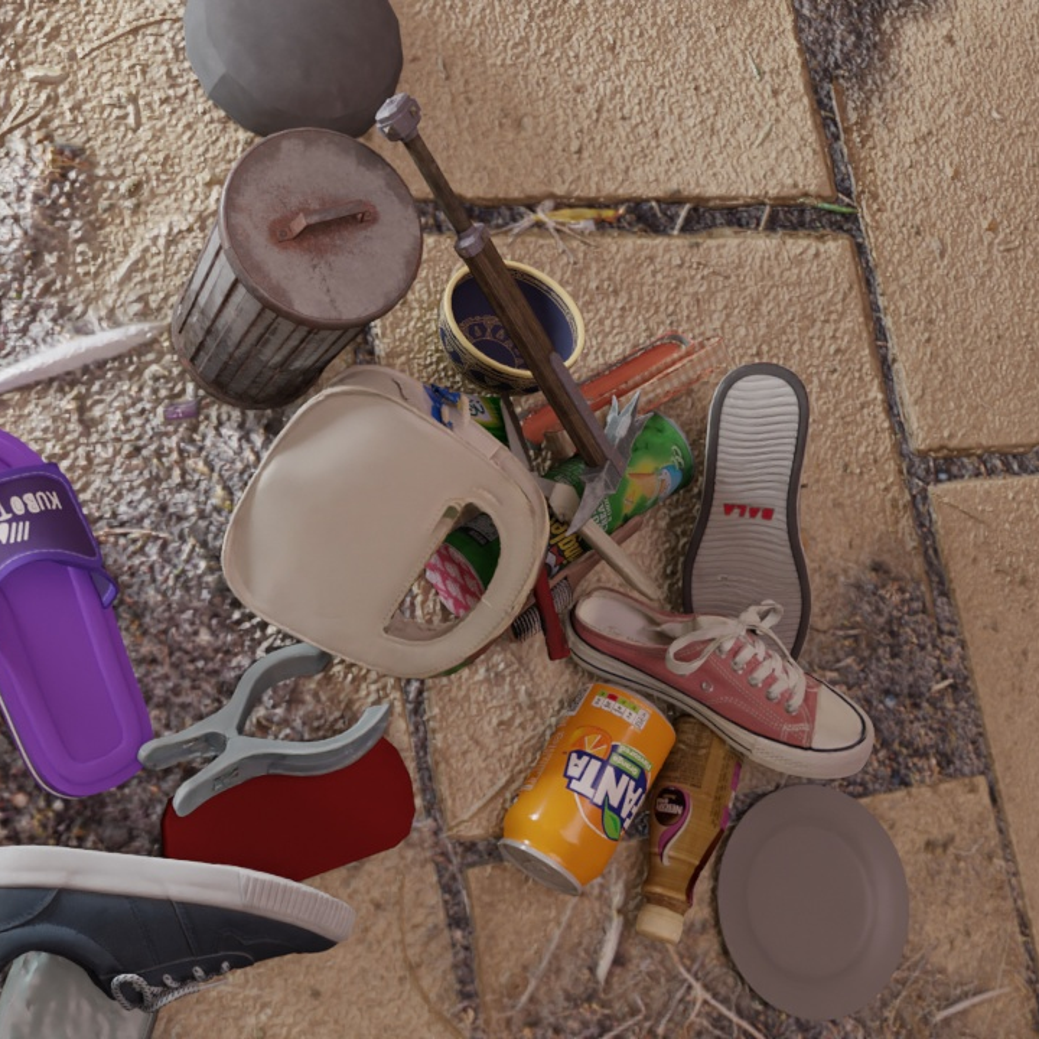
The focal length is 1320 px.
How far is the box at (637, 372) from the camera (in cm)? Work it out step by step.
Edges: (527, 442), (721, 338)
Real size across the line of sight ≈ 17.5 cm
Apparent size = √((721 - 527)² + (442 - 338)²) = 220 px
Distance from the camera = focal length × real size / apparent size = 1320 × 17.5 / 220 = 105.0 cm
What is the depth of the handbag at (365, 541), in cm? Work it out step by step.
Edges: (259, 462), (530, 597)
Real size across the line of sight ≈ 20.7 cm
Apparent size = √((530 - 259)² + (597 - 462)²) = 303 px
Distance from the camera = focal length × real size / apparent size = 1320 × 20.7 / 303 = 90.2 cm
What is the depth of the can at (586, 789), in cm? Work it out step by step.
Edges: (639, 695), (531, 878)
Real size across the line of sight ≈ 15.4 cm
Apparent size = √((639 - 531)² + (878 - 695)²) = 212 px
Distance from the camera = focal length × real size / apparent size = 1320 × 15.4 / 212 = 95.9 cm
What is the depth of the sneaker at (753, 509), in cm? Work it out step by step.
Edges: (784, 366), (784, 646)
Real size across the line of sight ≈ 22.4 cm
Apparent size = 646 - 366 = 280 px
Distance from the camera = focal length × real size / apparent size = 1320 × 22.4 / 280 = 105.6 cm
